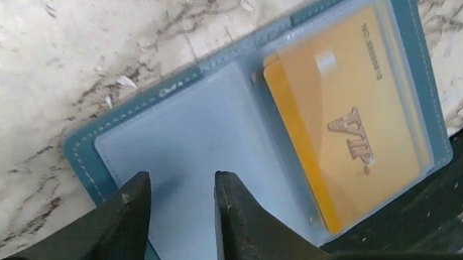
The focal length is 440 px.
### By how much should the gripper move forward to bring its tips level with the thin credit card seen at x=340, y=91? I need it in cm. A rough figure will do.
4

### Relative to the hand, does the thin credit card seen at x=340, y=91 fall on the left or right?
right

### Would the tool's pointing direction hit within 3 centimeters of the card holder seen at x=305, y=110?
no

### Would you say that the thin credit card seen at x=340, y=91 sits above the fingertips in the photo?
yes

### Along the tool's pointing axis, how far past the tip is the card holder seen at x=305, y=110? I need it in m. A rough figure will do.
0.04

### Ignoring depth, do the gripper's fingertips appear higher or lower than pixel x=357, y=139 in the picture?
lower

